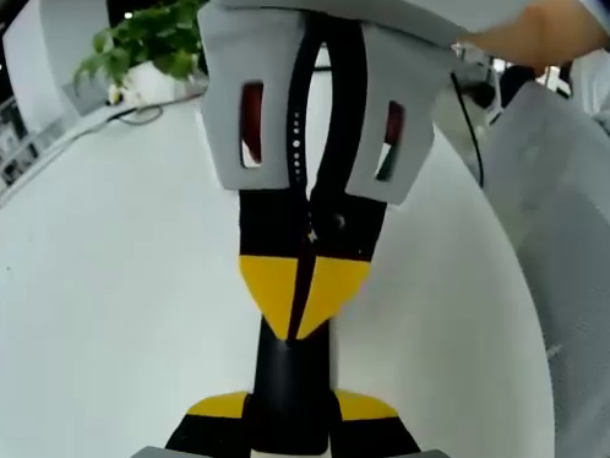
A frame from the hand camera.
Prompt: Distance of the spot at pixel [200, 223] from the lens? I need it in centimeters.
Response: 20.9

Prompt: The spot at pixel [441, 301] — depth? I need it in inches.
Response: 6.0

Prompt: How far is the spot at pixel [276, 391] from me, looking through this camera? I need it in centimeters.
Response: 10.8

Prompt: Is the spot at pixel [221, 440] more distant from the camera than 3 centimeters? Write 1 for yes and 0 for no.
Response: 1

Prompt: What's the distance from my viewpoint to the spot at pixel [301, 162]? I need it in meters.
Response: 0.085

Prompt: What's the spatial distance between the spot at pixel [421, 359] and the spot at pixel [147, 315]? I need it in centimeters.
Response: 18.0

